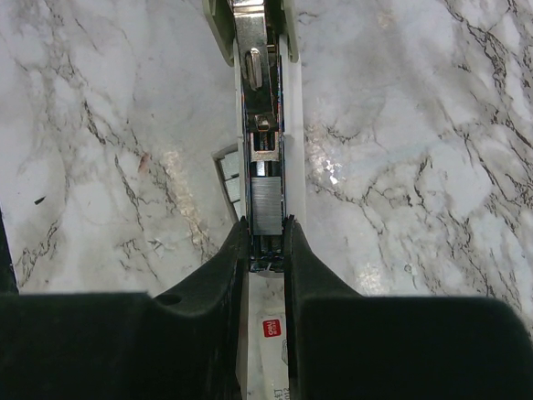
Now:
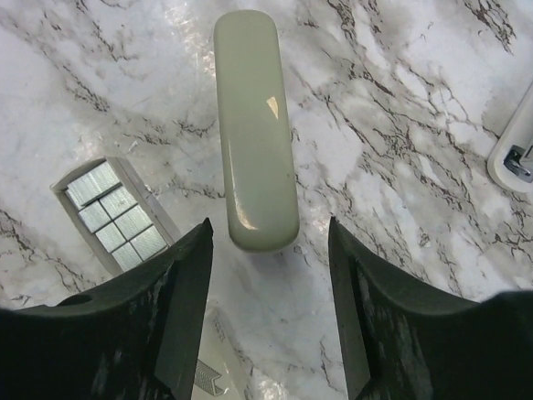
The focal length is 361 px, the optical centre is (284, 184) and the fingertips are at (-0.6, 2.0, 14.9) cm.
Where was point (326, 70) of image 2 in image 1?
[471, 110]
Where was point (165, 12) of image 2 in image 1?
[338, 33]
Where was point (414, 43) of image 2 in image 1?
out of view
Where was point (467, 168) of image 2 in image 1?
out of view
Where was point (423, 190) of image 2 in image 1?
out of view
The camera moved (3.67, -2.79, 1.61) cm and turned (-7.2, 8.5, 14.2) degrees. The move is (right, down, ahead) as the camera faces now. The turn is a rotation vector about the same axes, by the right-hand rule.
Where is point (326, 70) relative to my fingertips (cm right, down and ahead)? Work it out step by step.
Same point in image 1: (471, 110)
Lens distortion: small
Without the rotation = (471, 110) rotated by (7.2, -8.5, -14.2) degrees = (386, 31)
Disparity in x = 386 - 326 = 60 px
Pixels from centre = 386 - 284 = 102 px
Depth = (focal length · move right - pixels from centre · move ahead) / disparity = (361 · 3.67 - 102 · 1.61) / 60 = (1324.87 - 164.22) / 60 = 1160.65 / 60 = 19.3 cm
Right of the camera = (x - centre x) · depth / focal length = (326 - 284) · 19.3 / 361 = 2.2 cm
Down from the camera = (y - centre y) · depth / focal length = (70 - 184) · 19.3 / 361 = -6.1 cm
From the fingertips = (right, down, depth) - fingertips = (2.2, -6.1, 19.3) - (-0.6, 2.0, 14.9) = (2.8, -8.1, 4.4) cm
Is that point where the fingertips would close? no
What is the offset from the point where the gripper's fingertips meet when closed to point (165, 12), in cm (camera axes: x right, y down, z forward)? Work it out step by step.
Same point in image 1: (338, 33)
Lens distortion: small
Without the rotation = (338, 33) rotated by (7.2, -8.5, -14.2) degrees = (239, -25)
Disparity in x = 239 - 165 = 74 px
Pixels from centre = 239 - 284 = -45 px
Depth = (focal length · move right - pixels from centre · move ahead) / disparity = (361 · 3.67 - (-45) · 1.61) / 74 = (1324.87 - (-72.45)) / 74 = 1397.32 / 74 = 18.9 cm
Right of the camera ≈ -6.3 cm
Down from the camera ≈ -9.1 cm
From the fingertips = (right, down, depth) - fingertips = (-6.3, -9.1, 18.9) - (-0.6, 2.0, 14.9) = (-5.7, -11.1, 4.0) cm
Is that point where the fingertips would close? no
